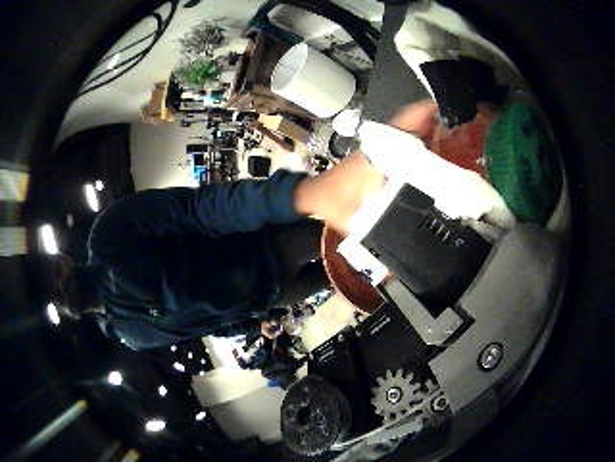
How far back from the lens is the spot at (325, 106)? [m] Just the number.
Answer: 0.6
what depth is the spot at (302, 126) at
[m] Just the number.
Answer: 1.3
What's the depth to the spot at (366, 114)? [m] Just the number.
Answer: 0.2
